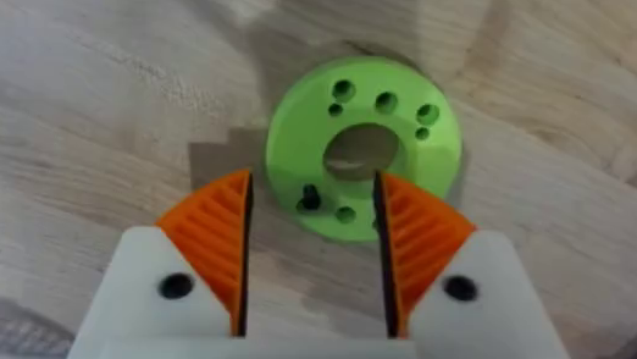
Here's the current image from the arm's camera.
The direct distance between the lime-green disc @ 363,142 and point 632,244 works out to 6.8 inches.
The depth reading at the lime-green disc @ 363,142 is 8.5 inches.
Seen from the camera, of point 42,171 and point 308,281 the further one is point 308,281.
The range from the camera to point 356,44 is 7.8 inches.
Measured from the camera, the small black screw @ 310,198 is 8.1 inches away.
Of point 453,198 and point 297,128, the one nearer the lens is point 297,128.
